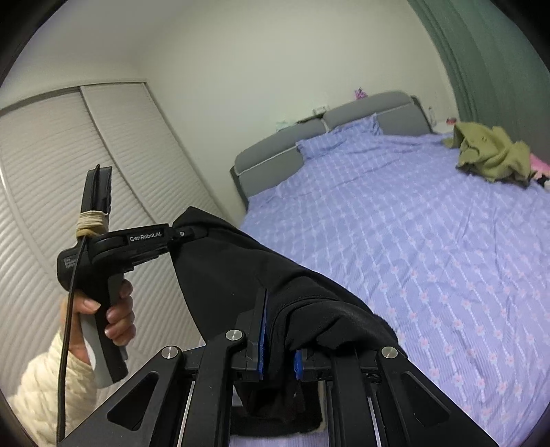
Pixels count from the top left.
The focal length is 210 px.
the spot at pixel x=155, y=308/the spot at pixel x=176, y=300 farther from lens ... the spot at pixel x=176, y=300
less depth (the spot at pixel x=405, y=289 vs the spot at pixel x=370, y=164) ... the spot at pixel x=405, y=289
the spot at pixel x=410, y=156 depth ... 1.1 m
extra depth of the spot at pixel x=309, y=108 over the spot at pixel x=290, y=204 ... 0.4 m
